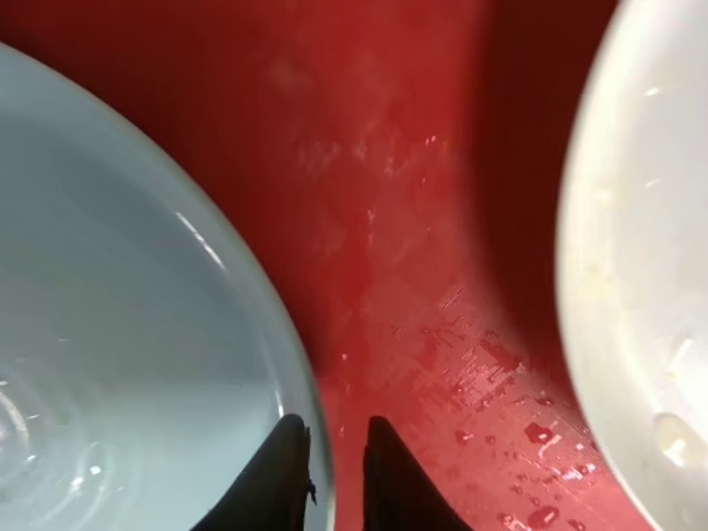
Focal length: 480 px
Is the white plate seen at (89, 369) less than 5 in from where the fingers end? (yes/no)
yes

